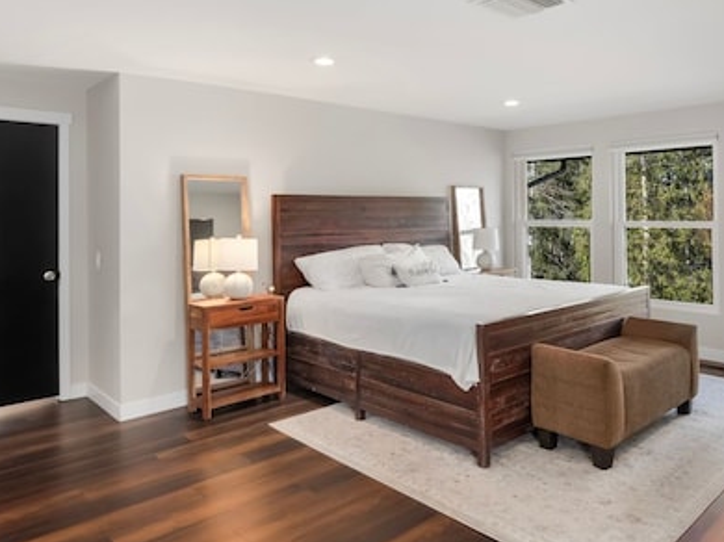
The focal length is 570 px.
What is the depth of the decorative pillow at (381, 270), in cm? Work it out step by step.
Edges: (359, 259), (398, 285)
Actual span ≈ 38.3 cm
Apparent span = √((398 - 359)² + (285 - 259)²) = 47 px
Distance from the camera = focal length × actual span / apparent span = 570 × 38.3 / 47 = 464.5 cm
